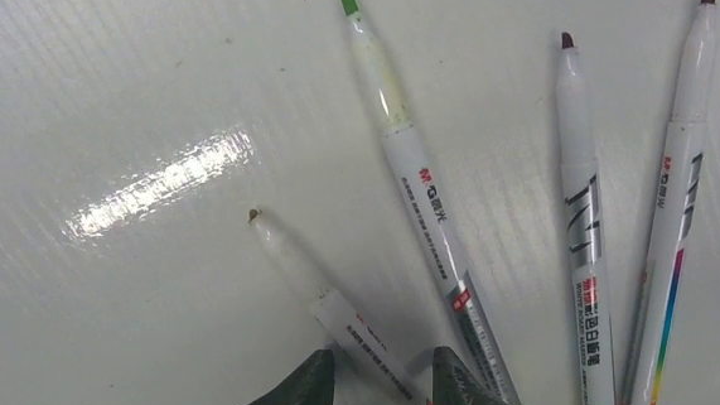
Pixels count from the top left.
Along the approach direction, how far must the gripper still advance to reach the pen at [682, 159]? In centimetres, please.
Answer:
3.3
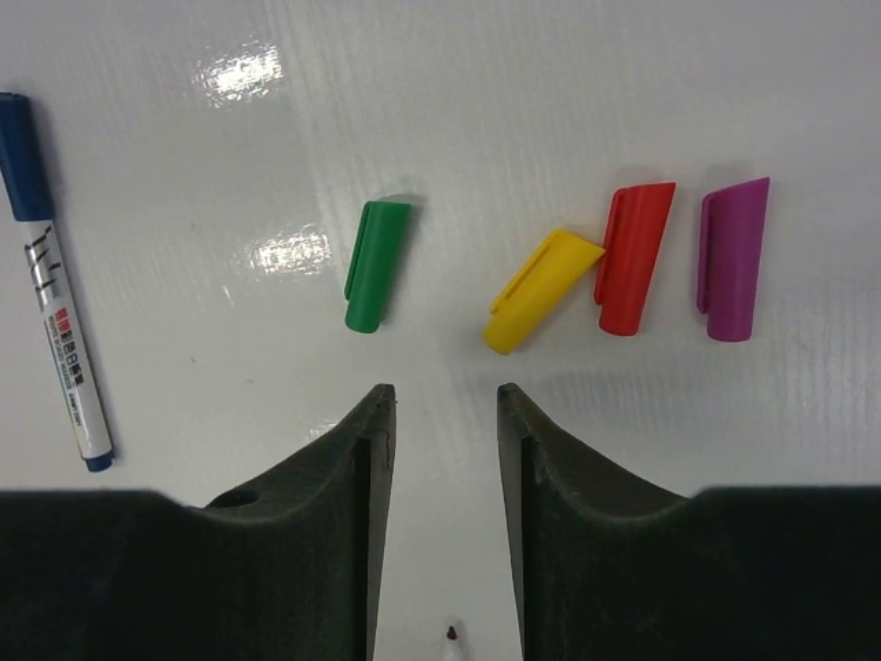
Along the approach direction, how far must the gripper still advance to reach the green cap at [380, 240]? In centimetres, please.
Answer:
3.9
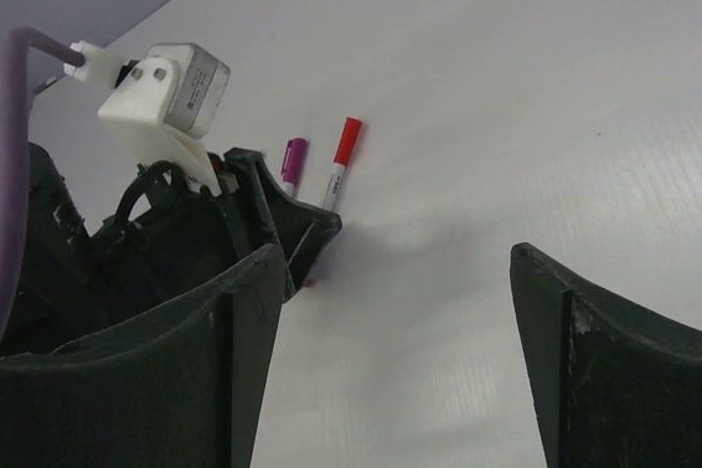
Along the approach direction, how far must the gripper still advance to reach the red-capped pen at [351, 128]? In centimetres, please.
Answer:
21.1
